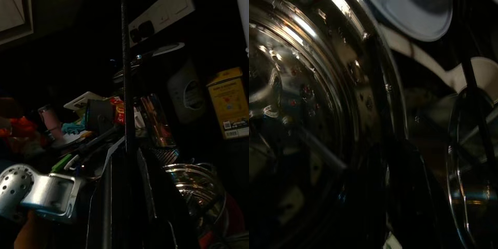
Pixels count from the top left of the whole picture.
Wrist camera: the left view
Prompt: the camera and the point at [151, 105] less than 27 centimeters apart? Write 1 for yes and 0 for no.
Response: 0

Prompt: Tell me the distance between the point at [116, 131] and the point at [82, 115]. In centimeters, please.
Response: 40 centimeters

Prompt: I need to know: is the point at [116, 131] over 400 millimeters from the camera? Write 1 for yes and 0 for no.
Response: 1

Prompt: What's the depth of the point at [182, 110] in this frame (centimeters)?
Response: 45 centimeters

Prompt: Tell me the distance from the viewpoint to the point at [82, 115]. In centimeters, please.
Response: 110 centimeters

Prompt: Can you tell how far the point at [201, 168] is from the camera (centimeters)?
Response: 34 centimeters

